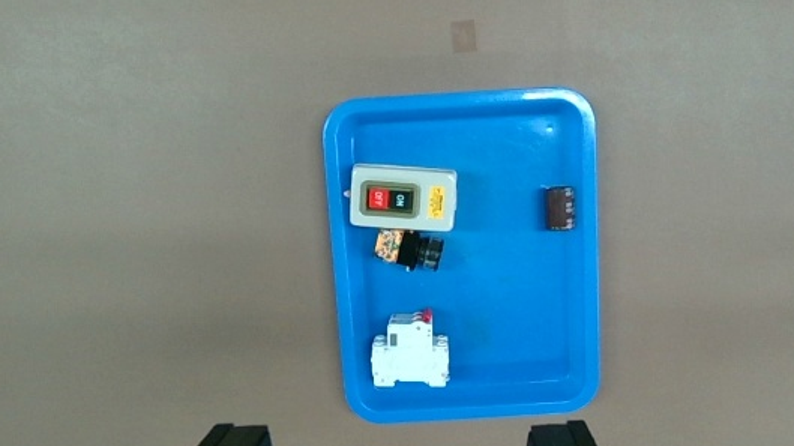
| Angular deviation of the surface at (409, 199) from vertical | 87 deg |
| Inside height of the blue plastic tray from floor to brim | 3.0cm |
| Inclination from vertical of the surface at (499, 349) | 90 deg |
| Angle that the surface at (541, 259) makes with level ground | 1 deg |
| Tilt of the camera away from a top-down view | 9 deg |
